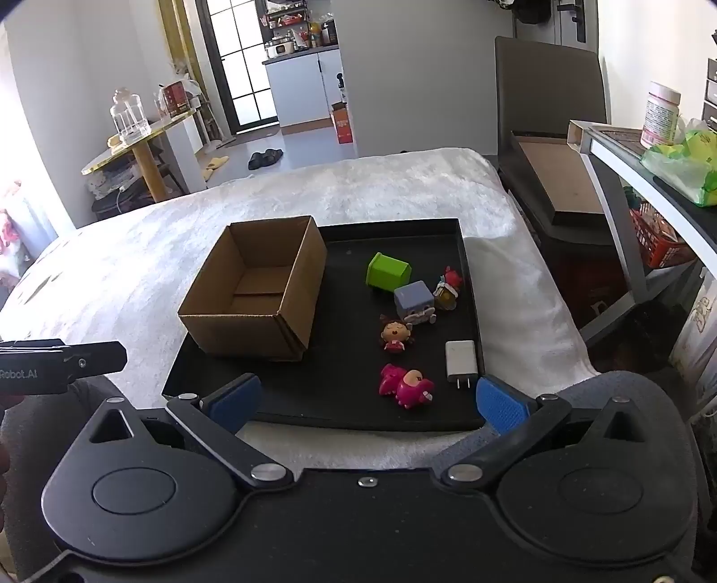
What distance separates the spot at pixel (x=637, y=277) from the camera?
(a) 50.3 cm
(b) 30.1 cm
a
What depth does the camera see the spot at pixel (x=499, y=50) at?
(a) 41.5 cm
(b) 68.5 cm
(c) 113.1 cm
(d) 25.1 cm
b
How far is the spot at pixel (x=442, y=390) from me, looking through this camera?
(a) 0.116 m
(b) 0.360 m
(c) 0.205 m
b
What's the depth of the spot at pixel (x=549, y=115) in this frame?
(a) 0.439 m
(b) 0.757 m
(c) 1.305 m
b
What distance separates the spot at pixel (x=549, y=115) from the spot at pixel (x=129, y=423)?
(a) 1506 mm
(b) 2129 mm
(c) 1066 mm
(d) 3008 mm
c
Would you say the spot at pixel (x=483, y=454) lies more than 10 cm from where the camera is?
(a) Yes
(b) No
b
